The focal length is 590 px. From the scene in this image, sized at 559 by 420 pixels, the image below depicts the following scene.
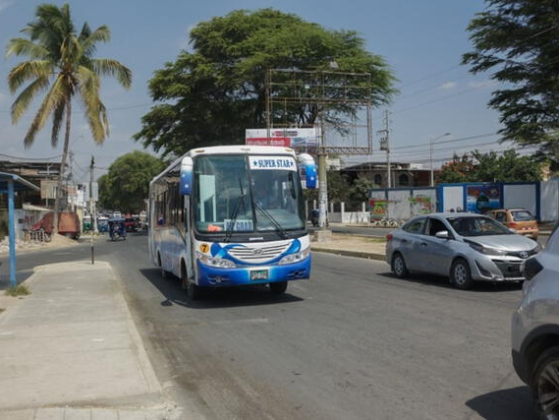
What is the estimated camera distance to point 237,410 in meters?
5.32

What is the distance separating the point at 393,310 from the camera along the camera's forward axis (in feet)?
32.8

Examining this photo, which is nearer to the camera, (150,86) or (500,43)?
(500,43)

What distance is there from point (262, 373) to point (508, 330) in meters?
3.69

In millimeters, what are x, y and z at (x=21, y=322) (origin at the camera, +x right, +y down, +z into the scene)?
(-4109, 1781, 9319)

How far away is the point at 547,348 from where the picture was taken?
14.2 ft

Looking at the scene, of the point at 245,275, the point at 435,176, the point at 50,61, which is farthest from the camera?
the point at 435,176

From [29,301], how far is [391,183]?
7123 centimetres

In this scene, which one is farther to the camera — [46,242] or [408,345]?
[46,242]

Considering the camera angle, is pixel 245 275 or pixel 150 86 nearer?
pixel 245 275

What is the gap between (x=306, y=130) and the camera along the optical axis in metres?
35.3

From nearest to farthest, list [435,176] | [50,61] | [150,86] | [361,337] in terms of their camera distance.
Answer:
[361,337] < [50,61] < [150,86] < [435,176]

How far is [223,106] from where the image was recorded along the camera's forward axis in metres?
42.8

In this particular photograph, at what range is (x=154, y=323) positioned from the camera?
32.3ft

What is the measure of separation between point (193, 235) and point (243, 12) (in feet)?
113

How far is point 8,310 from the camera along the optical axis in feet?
34.2

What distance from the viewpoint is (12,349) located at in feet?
24.2

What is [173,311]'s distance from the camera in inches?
430

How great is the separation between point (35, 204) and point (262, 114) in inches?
1522

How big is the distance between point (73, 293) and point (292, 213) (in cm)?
512

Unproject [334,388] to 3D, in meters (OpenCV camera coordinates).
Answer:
(0.54, 1.76, 5.84)

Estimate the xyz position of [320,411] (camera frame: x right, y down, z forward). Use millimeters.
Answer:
(363, 1771, 5194)

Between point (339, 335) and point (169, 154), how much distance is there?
4326 centimetres
